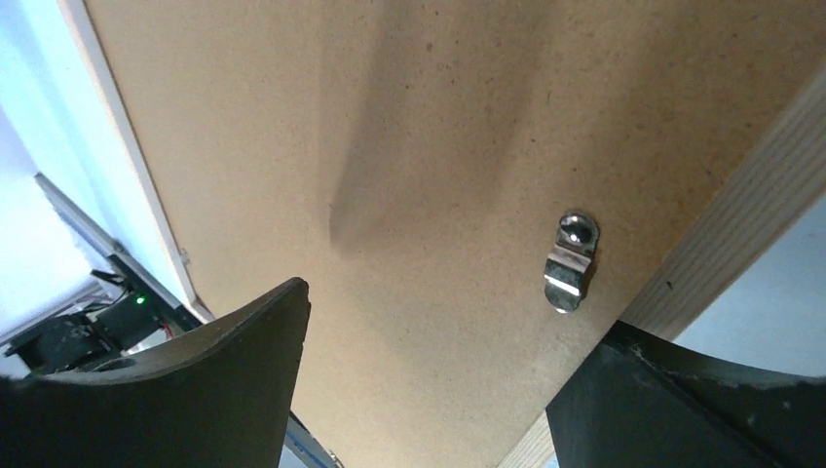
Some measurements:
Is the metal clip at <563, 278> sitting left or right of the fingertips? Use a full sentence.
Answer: The lateral correction needed for the metal clip at <563, 278> is to the right.
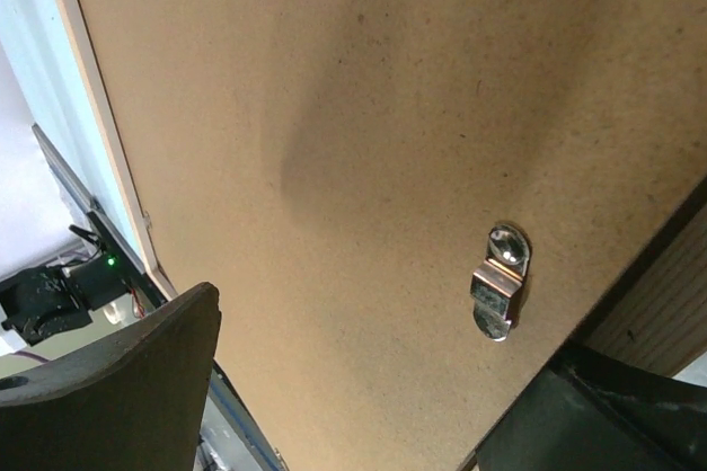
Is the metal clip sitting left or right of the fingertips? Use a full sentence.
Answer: The lateral correction needed for the metal clip is to the right.
